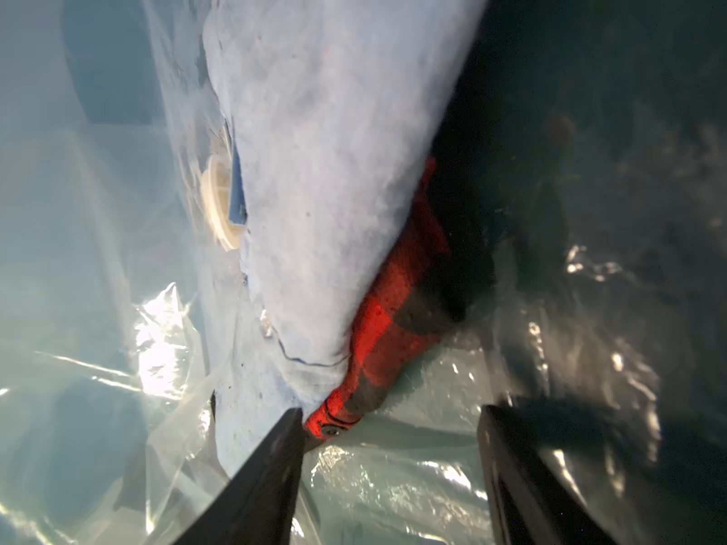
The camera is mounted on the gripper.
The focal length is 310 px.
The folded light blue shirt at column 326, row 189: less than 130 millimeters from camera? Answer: Yes.
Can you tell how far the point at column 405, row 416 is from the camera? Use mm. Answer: The depth is 127 millimeters.
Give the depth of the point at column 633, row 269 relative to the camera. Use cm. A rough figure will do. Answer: It's roughly 6 centimeters from the lens.
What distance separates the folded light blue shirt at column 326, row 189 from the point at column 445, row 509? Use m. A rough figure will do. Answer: They're about 0.11 meters apart.
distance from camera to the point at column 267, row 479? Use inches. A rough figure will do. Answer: Roughly 3 inches from the viewpoint.
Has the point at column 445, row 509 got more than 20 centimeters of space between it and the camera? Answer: No.
